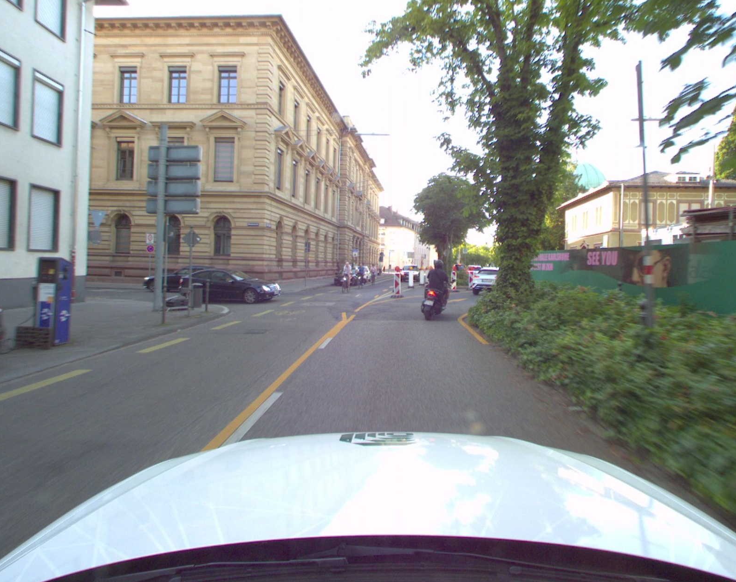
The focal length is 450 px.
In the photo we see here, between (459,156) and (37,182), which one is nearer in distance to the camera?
(459,156)

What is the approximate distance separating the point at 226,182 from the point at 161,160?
1431cm

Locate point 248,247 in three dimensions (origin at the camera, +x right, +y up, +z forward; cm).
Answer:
(-740, 269, 2772)

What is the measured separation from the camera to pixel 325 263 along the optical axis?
43879mm

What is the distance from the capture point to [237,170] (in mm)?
27546

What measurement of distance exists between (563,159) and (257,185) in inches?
824

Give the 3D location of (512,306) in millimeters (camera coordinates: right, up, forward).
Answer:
(3021, -301, 9466)

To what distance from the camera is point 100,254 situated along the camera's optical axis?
2832 centimetres

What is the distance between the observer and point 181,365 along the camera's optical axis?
732 centimetres

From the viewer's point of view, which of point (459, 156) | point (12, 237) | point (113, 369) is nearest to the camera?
point (113, 369)

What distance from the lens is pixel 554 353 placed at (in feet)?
18.4

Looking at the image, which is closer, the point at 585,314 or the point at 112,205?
the point at 585,314

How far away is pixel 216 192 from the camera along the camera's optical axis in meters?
27.3

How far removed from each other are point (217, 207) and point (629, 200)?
133ft

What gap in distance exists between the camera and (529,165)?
9880 millimetres

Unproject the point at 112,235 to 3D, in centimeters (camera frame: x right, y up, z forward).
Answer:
(-1636, 357, 2865)

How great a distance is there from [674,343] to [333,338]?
6053mm

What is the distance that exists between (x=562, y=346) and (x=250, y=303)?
47.8 ft

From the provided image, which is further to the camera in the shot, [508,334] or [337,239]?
[337,239]

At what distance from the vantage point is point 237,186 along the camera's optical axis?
2757cm

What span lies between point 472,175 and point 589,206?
4844 cm

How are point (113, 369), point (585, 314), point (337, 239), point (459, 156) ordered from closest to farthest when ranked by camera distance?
1. point (113, 369)
2. point (585, 314)
3. point (459, 156)
4. point (337, 239)

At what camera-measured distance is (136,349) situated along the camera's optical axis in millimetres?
8973
